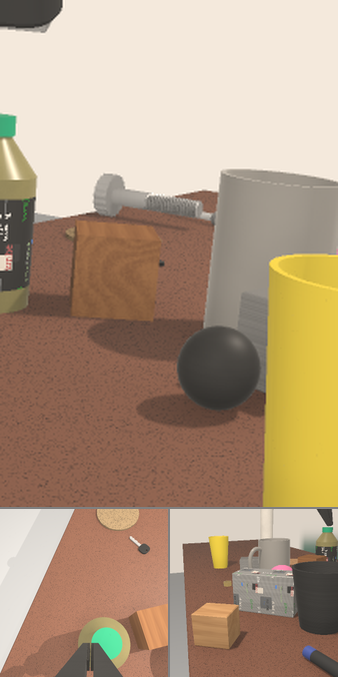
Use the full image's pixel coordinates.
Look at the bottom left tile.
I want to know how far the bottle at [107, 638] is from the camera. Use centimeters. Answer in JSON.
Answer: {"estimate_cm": 15.3}
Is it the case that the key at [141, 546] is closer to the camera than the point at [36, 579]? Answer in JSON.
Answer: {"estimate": true}
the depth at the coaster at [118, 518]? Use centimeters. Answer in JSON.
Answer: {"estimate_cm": 34.7}
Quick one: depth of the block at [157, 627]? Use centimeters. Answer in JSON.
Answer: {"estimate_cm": 22.2}
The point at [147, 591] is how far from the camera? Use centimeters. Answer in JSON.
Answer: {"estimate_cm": 29.7}
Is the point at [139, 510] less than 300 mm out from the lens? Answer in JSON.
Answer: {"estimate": false}
